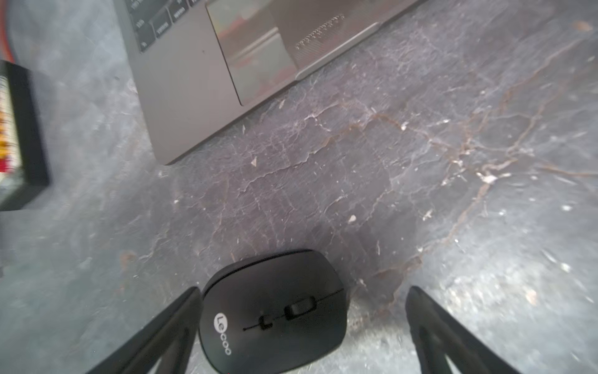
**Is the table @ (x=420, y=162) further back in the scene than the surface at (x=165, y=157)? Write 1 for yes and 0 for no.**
0

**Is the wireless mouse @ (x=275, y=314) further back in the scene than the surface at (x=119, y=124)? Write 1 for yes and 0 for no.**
0

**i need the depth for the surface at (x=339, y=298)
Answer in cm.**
About 11.3 cm.

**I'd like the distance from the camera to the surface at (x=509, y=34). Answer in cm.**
Close to 10.4 cm.

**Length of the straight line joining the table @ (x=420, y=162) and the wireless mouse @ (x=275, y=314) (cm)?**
About 11.0 cm, straight-line.

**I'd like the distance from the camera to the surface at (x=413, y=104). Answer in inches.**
Maybe 4.6 in.

